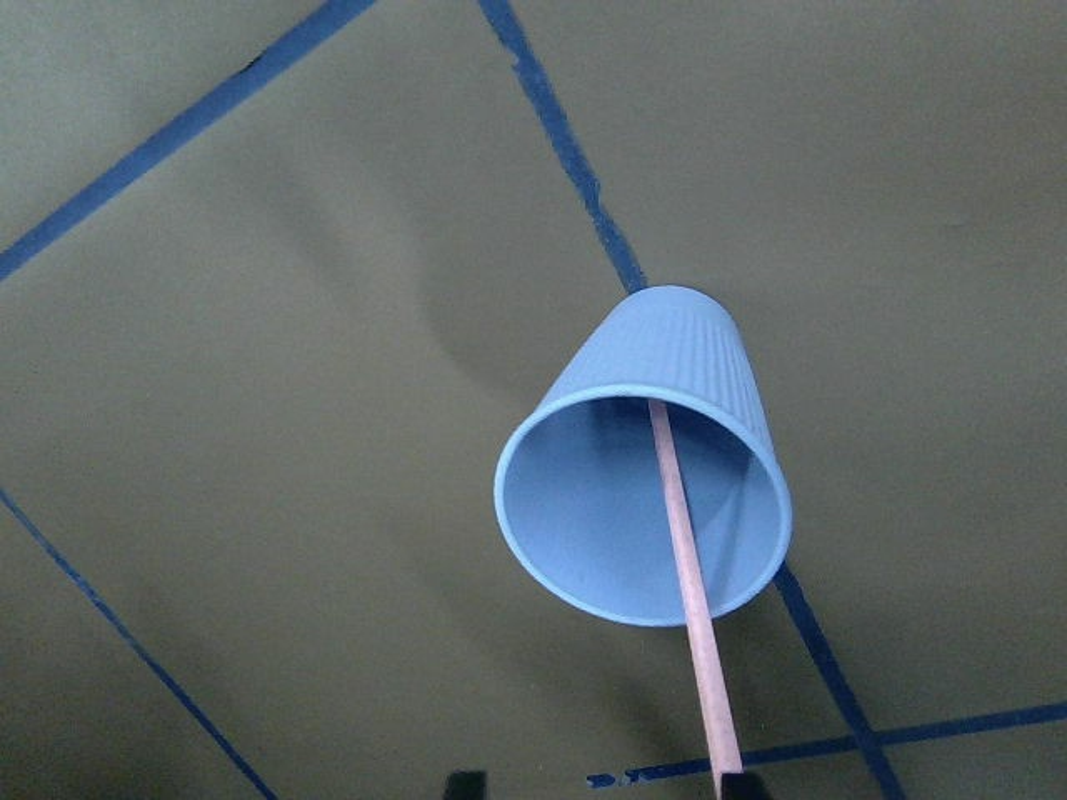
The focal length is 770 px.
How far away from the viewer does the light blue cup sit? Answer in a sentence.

The camera is 0.257 metres from the light blue cup.

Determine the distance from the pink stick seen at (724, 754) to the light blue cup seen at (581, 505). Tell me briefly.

~0.108 metres

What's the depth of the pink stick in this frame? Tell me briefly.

Looks like 0.158 metres.

